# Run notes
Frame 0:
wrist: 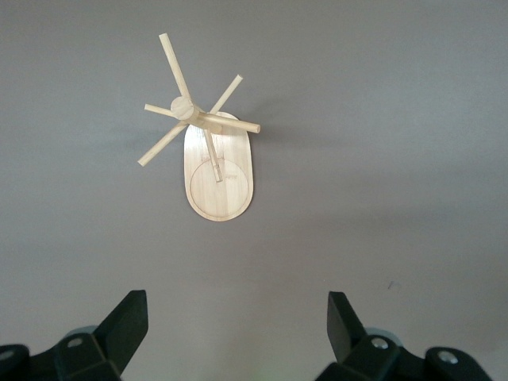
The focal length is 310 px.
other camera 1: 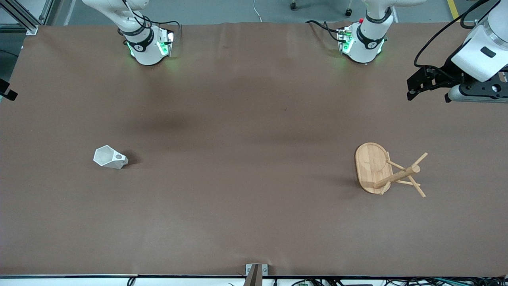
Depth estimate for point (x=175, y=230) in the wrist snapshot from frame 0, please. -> Point (x=175, y=230) in the wrist snapshot from frame 0 sits about 0.645 m away.
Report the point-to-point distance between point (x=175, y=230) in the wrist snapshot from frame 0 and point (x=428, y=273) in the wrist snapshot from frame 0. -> Best guess: 0.550 m.
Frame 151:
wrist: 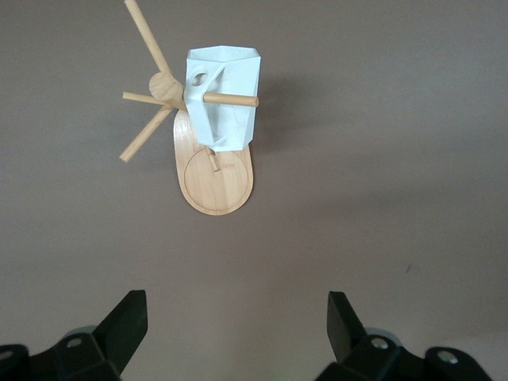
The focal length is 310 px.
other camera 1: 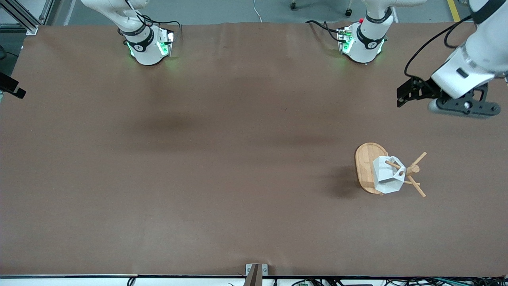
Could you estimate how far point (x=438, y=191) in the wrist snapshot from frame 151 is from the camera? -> 0.590 m or so.
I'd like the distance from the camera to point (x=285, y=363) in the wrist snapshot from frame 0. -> I'd estimate 0.690 m.
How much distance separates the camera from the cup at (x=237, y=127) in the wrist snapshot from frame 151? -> About 0.337 m.
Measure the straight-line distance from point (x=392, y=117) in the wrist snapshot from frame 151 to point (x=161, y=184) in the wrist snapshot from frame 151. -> Somewhere around 0.446 m.
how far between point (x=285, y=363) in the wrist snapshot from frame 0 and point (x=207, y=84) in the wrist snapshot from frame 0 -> Estimated: 0.626 m.
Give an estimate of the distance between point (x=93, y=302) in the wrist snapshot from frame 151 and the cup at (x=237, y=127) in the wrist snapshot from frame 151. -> It's about 0.511 m.
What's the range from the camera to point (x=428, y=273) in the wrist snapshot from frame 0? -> Its depth is about 0.660 m.
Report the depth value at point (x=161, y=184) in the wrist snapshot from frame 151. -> Maybe 0.579 m.
